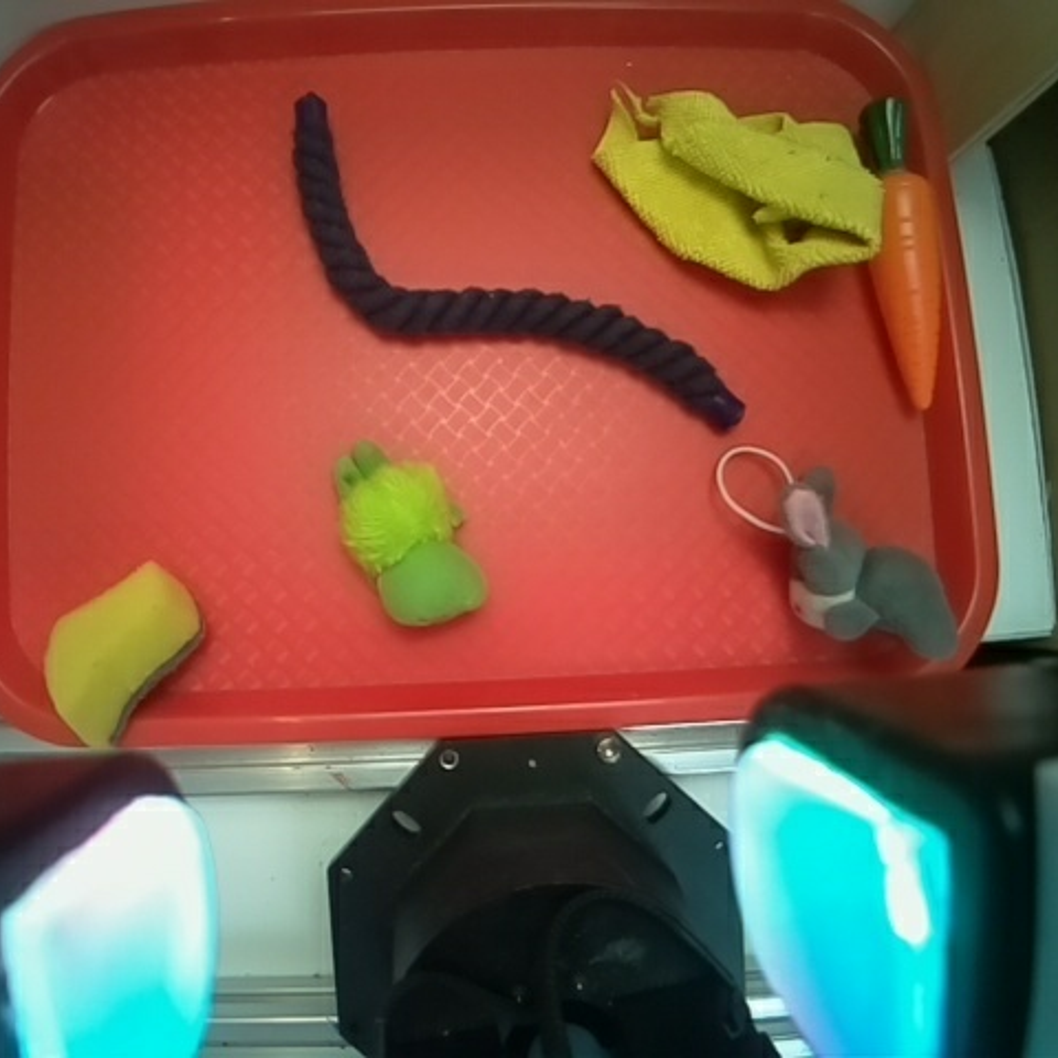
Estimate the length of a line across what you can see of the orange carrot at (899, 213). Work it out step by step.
Actual size ≈ 13.2 cm
Edge pixels: (888, 99), (919, 408)
Size in the image = √((919 − 888)² + (408 − 99)²) = 311 px
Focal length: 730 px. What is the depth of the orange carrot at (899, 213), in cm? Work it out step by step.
Depth = focal length × actual size ÷ size in the image = 730 × 13.2 ÷ 311 = 31.0 cm
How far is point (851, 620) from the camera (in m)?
0.27
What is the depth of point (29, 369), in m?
0.29
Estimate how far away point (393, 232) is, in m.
0.30
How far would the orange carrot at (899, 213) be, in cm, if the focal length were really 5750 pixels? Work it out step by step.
Depth = focal length × actual size ÷ size in the image = 5750 × 13.2 ÷ 311 = 244.1 cm
